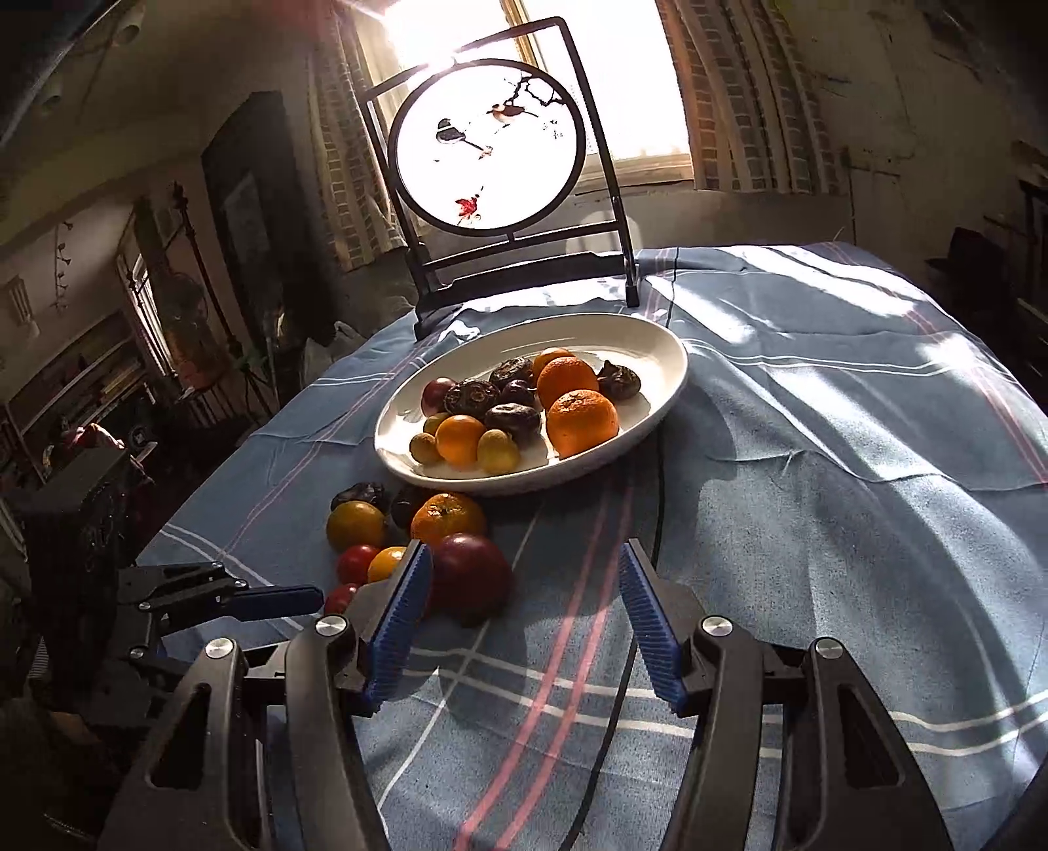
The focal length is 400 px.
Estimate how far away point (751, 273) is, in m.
0.51
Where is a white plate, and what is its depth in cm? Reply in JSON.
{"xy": [638, 344], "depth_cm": 34.4}
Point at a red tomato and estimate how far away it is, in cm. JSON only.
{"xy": [354, 562], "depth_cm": 20.7}
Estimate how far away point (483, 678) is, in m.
0.16
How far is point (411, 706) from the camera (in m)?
0.15
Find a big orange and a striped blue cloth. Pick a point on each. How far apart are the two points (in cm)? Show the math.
Big orange: at (580, 421), depth ≈ 23.6 cm
Striped blue cloth: at (857, 465), depth ≈ 18.7 cm
Offset across the image ≈ 17.4 cm
Depth offset = 23.6 − 18.7 = 4.9 cm
Straight-line distance = √(offset across the image² + depth offset²) = √(17.4² + 4.9²) = 18.1 cm
